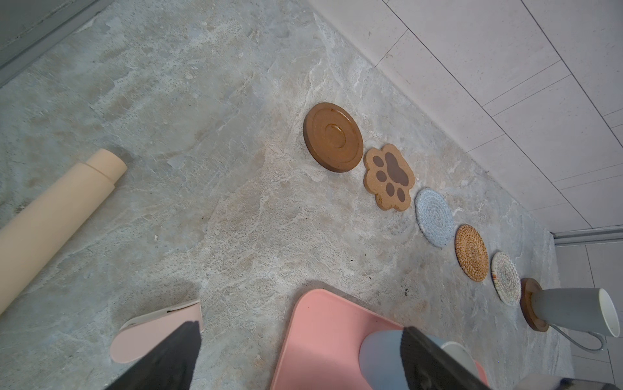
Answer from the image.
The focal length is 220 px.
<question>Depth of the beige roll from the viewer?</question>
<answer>16.6cm</answer>
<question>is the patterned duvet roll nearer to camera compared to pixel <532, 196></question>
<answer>no patterned duvet roll visible</answer>
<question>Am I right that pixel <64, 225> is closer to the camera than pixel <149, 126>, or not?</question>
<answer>yep</answer>
